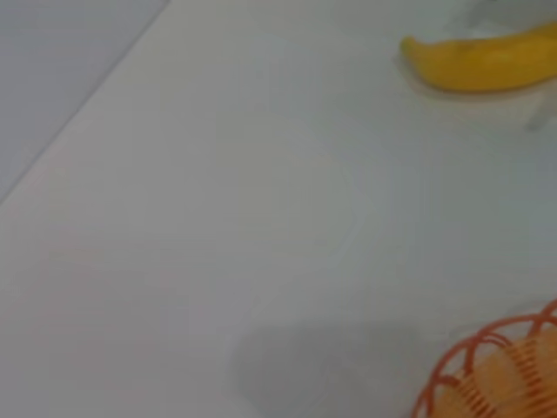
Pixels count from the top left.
Q1. camera to the point at [79, 150] distance pls
A1. 46.3 centimetres

Q2. Could you figure out which of the point at [417, 293] and the point at [401, 39] is farther away?
A2. The point at [401, 39]

Q3. distance from camera to the point at [256, 387]?
A3. 29.7 centimetres

Q4. Find the depth of the point at [238, 353].
A4. 31.2 centimetres

